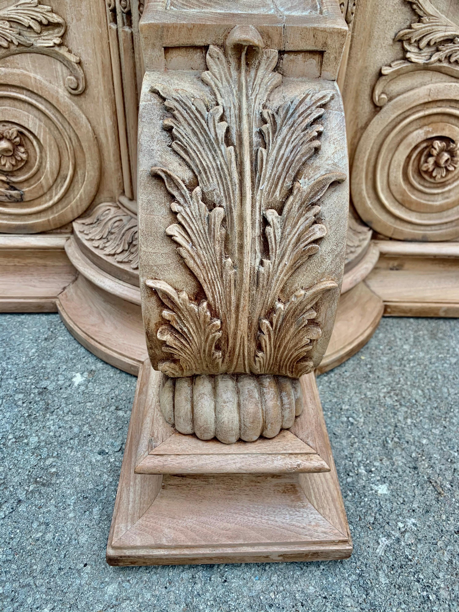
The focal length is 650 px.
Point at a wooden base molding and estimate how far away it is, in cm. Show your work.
Pixel: (226, 497)
Edges: (117, 491), (341, 500)
Span in the image = sqrt((341 - 117)**2 + (500 - 491)**2) = 224 px
True span ~ 21.8 cm
Distance = focal length * true span / span in the image = 650 * 21.8 / 224 = 63.3 cm
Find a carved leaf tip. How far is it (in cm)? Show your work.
Pixel: (187, 333)
Edges: (163, 281), (202, 371)
Span in the image = sqrt((202 - 163)**2 + (371 - 281)**2) = 98 px
True span ~ 8.7 cm
Distance = focal length * true span / span in the image = 650 * 8.7 / 98 = 57.7 cm
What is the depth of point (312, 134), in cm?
55.5
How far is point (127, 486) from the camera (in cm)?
65.9
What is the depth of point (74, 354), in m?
0.83
